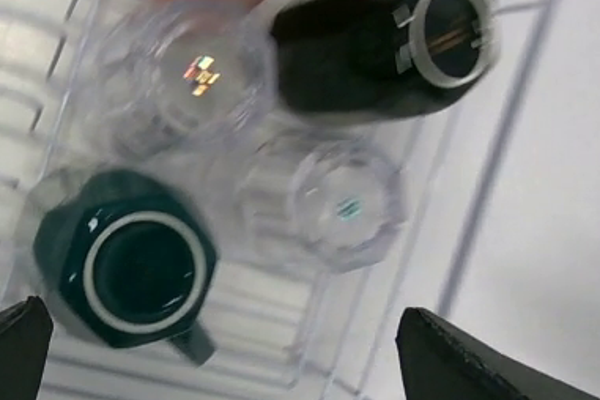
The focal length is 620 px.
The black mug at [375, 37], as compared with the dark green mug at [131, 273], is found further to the right in the image.
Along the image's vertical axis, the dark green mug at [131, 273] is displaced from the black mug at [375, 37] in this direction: down.
